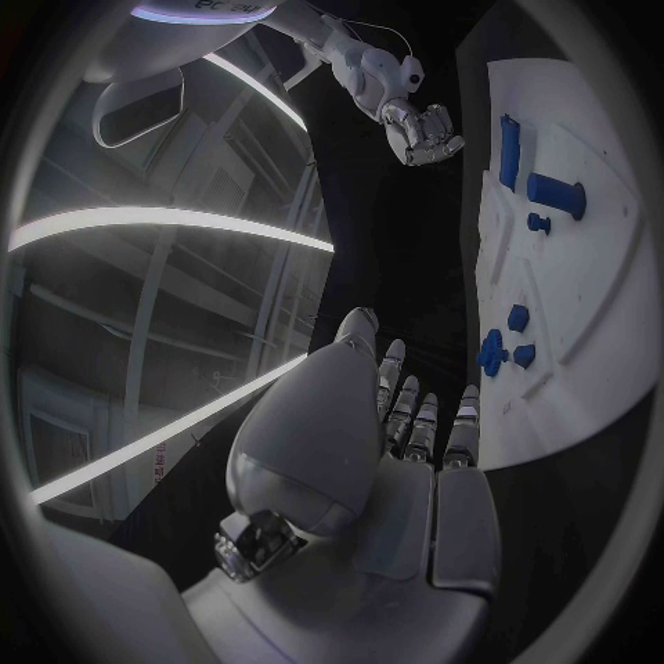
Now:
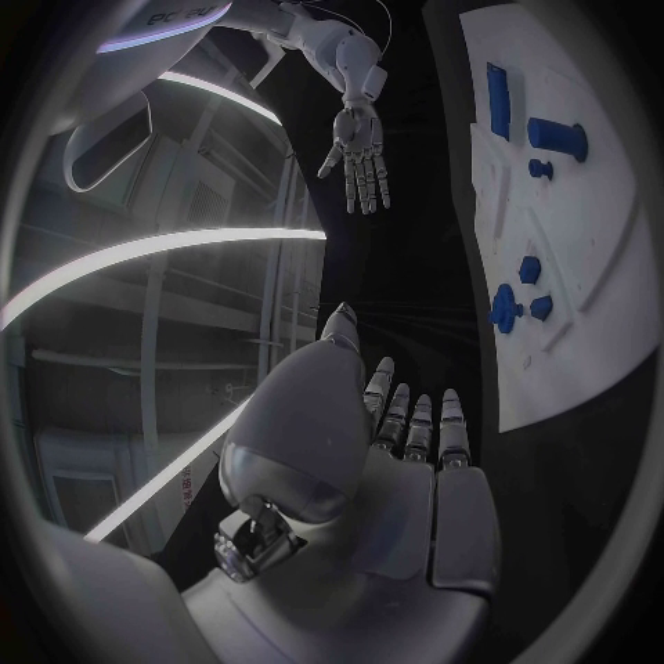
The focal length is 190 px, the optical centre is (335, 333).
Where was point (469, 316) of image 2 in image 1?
[462, 357]
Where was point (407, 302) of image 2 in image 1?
[403, 331]
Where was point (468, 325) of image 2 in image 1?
[459, 366]
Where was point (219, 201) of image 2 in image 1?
[236, 190]
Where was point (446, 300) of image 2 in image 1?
[441, 337]
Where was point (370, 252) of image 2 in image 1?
[374, 275]
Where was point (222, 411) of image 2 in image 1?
[205, 397]
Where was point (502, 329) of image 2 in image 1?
[488, 372]
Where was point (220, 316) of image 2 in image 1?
[219, 302]
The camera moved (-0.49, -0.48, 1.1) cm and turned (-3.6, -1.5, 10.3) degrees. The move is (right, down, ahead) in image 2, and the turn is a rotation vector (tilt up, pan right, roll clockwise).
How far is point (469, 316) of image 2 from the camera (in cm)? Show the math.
Same point in image 1: (462, 357)
Lens distortion: too large to triangulate
Depth: about 96.3 cm
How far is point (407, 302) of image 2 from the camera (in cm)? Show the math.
Same point in image 1: (403, 331)
Lens distortion: small
With the camera's turn undone = (403, 331) rotated by (3.6, 1.5, -10.3) degrees = (406, 306)
Parallax in y = 306 - 302 = 4 px, too small to triangulate
Depth: about 127.3 cm
